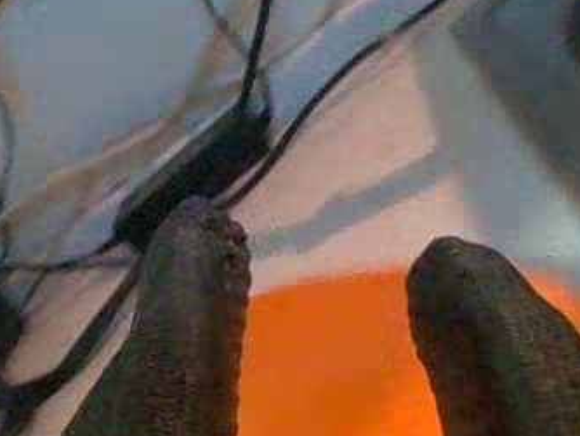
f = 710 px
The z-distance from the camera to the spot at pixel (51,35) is 49.4 centimeters.
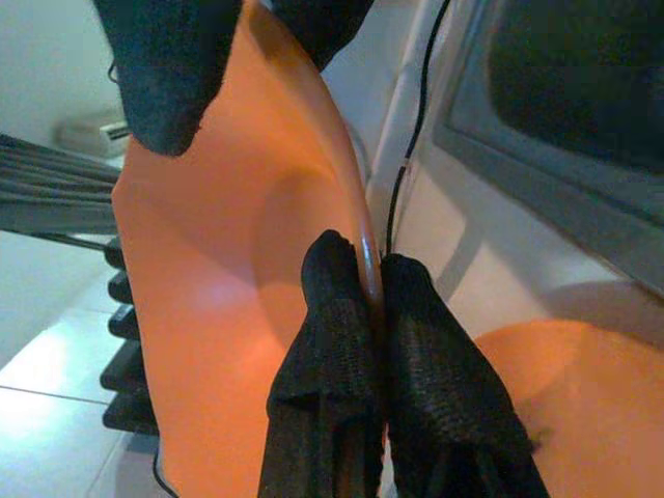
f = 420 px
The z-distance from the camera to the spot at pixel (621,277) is 15.1 centimeters.
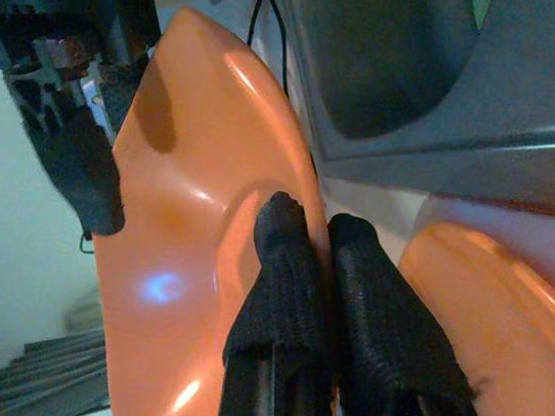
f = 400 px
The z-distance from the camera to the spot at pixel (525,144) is 11.2 centimeters.
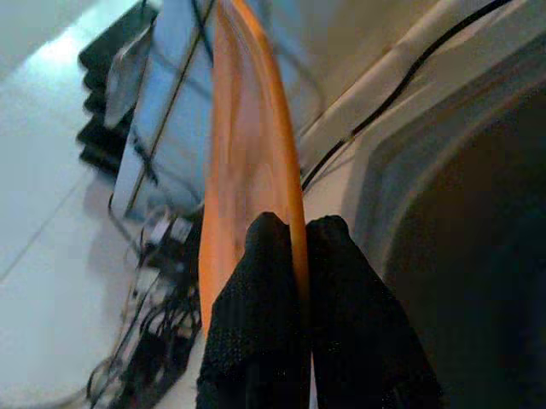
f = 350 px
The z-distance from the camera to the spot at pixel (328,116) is 38.5 centimeters.
